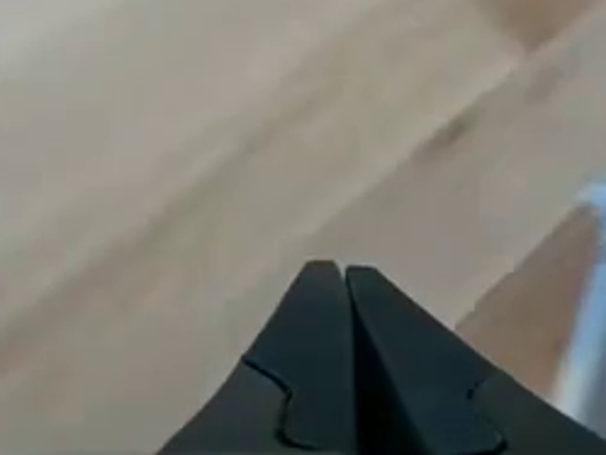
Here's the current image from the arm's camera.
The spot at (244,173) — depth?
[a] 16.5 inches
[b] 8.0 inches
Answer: [b] 8.0 inches
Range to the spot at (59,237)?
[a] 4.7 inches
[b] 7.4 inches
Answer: [b] 7.4 inches
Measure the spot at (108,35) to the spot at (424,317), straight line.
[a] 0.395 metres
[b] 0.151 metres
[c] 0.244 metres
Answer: [b] 0.151 metres
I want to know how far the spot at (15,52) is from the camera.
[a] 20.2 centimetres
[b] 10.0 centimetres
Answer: [a] 20.2 centimetres
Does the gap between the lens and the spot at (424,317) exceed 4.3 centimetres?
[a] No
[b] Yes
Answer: [b] Yes
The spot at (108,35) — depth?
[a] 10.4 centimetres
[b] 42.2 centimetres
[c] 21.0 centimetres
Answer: [c] 21.0 centimetres
